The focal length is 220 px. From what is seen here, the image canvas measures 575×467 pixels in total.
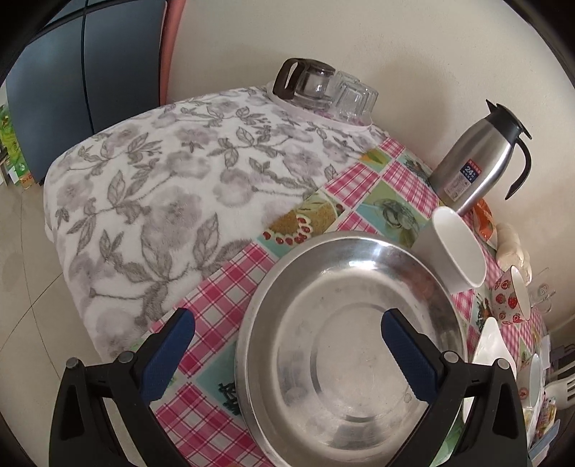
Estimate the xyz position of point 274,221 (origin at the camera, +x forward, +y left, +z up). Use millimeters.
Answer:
(223, 12, 26)

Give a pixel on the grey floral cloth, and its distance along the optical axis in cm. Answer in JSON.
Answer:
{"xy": [162, 201], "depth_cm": 19.9}

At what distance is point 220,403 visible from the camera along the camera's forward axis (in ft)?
0.395

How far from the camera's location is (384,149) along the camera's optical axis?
412 millimetres

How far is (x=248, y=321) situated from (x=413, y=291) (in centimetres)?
18.1

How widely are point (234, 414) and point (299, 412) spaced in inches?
1.88

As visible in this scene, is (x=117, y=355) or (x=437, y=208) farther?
(x=437, y=208)

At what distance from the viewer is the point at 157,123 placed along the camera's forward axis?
0.897ft

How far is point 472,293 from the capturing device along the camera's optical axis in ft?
0.841

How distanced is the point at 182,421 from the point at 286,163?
0.996 ft

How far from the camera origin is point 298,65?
1.137 feet

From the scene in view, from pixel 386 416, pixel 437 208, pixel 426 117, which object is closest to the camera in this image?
pixel 386 416

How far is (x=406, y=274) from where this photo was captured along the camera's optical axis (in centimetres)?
21.1

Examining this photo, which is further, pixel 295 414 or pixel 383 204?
pixel 383 204

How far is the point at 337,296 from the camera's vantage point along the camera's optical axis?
19.4 cm

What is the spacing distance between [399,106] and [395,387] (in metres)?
0.615

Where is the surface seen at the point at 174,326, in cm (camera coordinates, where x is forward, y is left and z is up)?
(8.5, 5.0, -3.5)

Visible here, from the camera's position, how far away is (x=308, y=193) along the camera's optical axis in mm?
260
